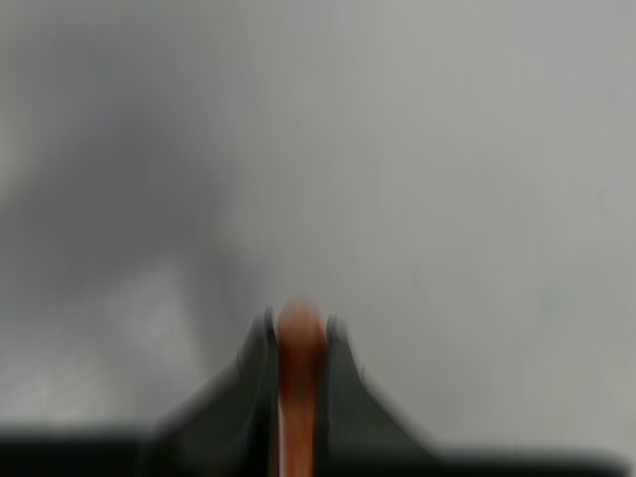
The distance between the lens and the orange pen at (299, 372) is 108 mm.
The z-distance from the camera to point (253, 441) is 75 mm.
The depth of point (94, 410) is 203 mm.
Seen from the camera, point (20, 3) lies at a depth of 173 mm.
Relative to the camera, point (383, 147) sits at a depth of 236 mm.
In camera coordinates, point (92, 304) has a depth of 196 mm.
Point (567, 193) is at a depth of 289 mm.
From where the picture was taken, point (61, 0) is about 177 mm away.
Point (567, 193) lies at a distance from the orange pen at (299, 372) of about 232 mm.
